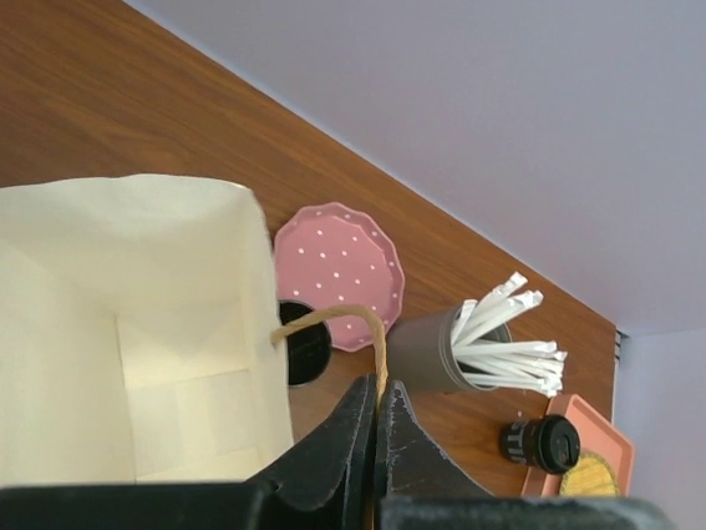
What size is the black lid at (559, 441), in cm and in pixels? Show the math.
Real size ≈ 8.2 cm
Edge pixels: (559, 415), (559, 473)
Size in pixels = 473 - 415 = 58 px
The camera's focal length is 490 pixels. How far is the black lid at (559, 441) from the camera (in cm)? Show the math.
Distance = focal length · real size / size in pixels = 490 · 8.2 / 58 = 69.3 cm
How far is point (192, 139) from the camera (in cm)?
57.4
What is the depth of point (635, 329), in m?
1.059
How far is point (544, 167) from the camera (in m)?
0.670
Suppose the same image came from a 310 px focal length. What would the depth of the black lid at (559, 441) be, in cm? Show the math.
Distance = focal length · real size / size in pixels = 310 · 8.2 / 58 = 43.8 cm
